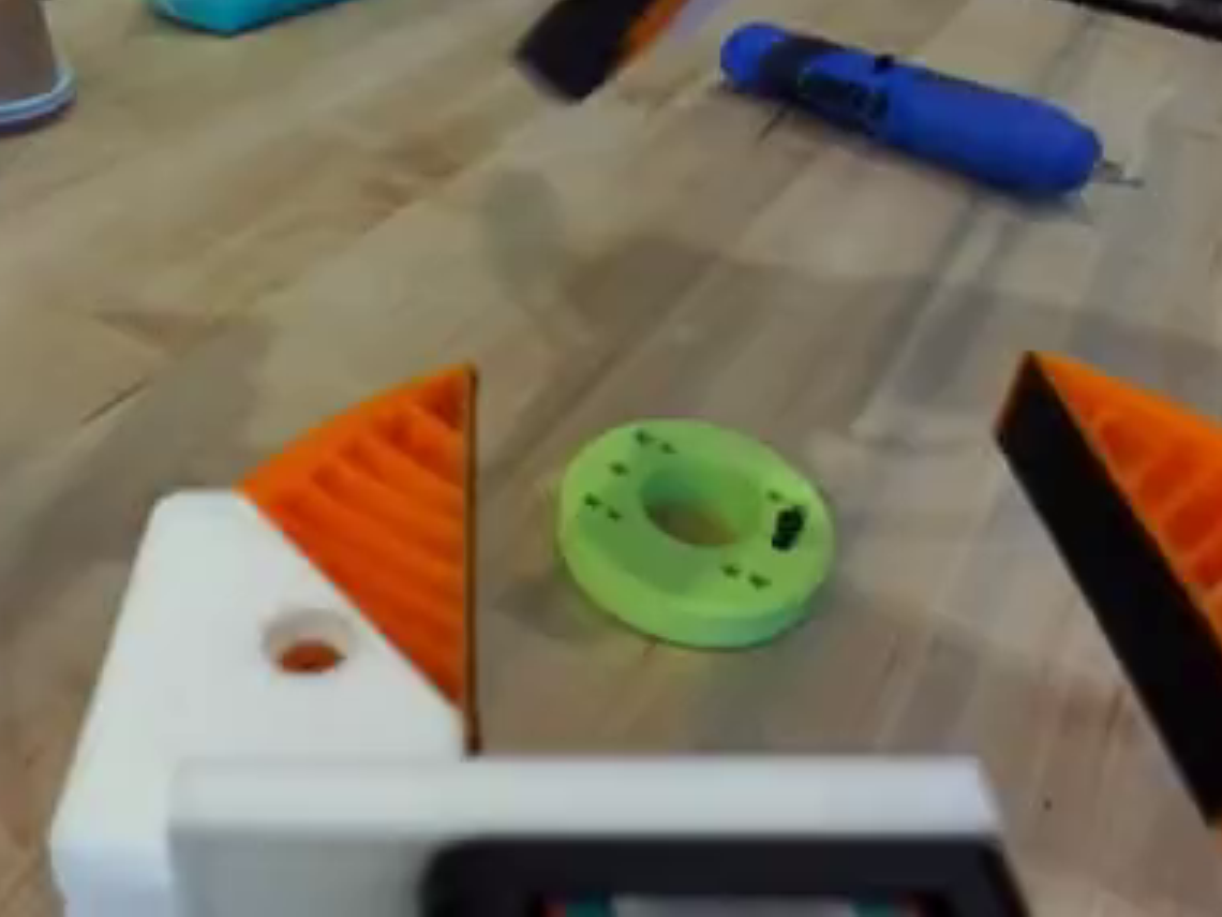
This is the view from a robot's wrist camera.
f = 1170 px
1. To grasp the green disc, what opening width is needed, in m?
0.087 meters
